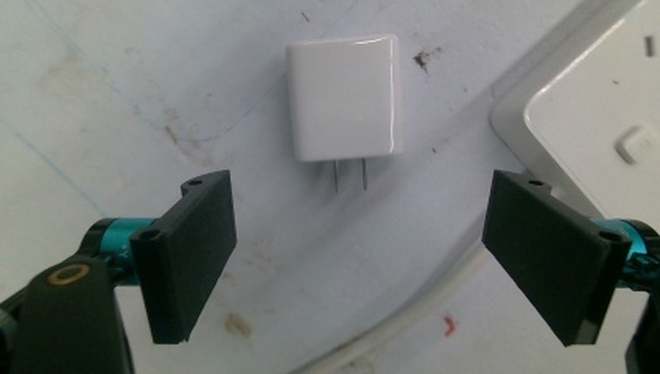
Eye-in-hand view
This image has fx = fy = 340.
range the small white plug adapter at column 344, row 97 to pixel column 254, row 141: 5.5 centimetres
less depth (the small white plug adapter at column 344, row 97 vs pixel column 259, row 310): the small white plug adapter at column 344, row 97
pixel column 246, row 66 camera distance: 16.1 centimetres
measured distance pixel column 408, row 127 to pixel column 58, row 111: 17.2 centimetres
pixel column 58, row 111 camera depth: 16.6 centimetres
